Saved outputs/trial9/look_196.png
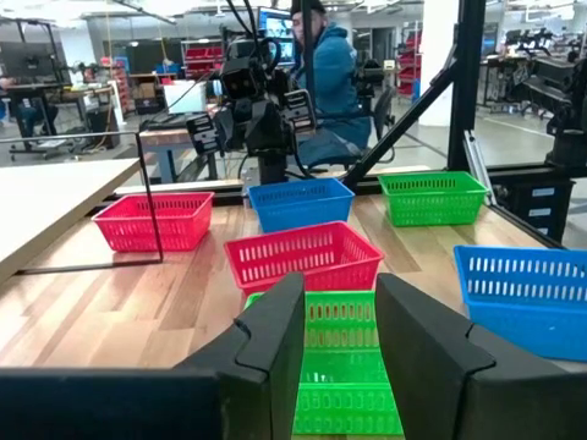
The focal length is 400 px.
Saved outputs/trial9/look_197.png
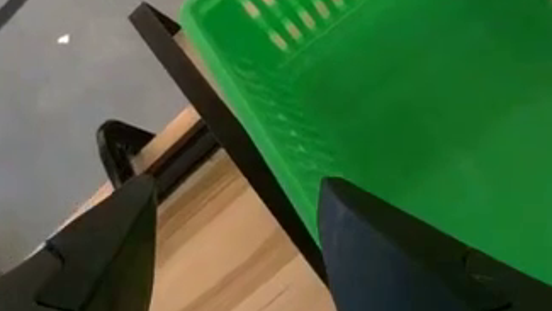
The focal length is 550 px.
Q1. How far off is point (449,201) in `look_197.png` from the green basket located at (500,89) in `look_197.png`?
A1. 0.04 meters

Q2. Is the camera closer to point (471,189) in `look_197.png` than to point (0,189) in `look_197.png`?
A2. yes

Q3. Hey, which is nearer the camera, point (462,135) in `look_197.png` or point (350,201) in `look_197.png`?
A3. point (350,201) in `look_197.png`

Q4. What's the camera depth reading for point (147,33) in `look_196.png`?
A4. 3.56 meters

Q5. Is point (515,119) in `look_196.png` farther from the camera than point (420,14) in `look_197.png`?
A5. yes

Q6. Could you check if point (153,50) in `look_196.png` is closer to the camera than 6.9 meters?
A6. yes

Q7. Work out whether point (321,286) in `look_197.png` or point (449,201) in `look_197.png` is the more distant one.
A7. point (321,286) in `look_197.png`

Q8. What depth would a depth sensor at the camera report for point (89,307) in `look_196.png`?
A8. 0.46 meters

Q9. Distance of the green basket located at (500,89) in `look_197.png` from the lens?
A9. 0.20 meters

